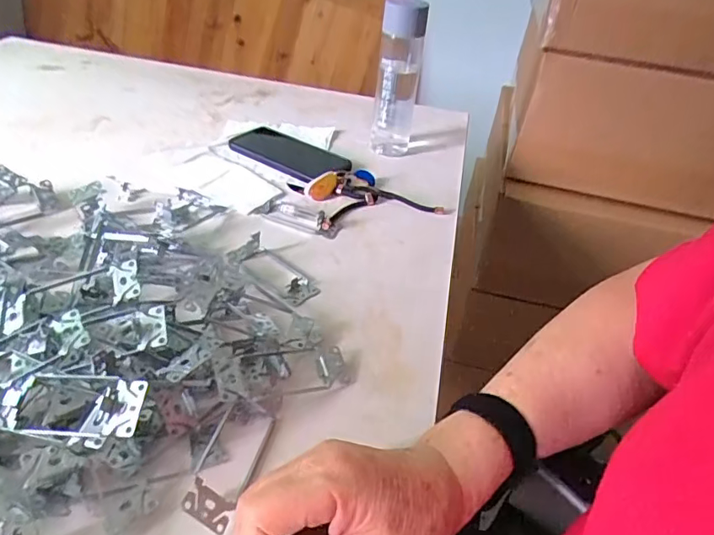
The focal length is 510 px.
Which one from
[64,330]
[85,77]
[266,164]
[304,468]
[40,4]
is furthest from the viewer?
[40,4]

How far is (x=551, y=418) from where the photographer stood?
330mm

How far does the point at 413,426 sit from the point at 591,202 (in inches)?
24.07

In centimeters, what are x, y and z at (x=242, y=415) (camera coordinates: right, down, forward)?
(-8.3, 10.8, 37.0)

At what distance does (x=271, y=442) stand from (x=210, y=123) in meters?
0.55

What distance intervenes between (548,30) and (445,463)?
62.0 cm

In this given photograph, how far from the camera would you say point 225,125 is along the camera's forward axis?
2.460 feet

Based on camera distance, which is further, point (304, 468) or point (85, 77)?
point (85, 77)

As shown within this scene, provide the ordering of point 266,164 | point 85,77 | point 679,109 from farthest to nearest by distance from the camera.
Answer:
point 85,77 → point 679,109 → point 266,164

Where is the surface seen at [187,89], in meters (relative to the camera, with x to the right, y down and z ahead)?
(-0.276, -0.290, 0.833)

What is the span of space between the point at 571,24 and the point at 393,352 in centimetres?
55.1

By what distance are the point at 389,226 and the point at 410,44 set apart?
24.5cm

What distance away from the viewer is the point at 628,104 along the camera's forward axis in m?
0.74

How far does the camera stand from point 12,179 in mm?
530

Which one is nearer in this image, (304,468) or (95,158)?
(304,468)

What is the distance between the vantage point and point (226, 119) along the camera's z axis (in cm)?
77.6

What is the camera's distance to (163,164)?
2.095 feet

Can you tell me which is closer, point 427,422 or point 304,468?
point 304,468

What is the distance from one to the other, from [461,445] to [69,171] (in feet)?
2.00

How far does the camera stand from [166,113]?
2.496 feet

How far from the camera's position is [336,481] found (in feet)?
0.86

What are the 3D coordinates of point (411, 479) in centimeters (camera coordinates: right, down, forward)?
(3.0, 11.8, 28.3)

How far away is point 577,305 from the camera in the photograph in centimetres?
38.0
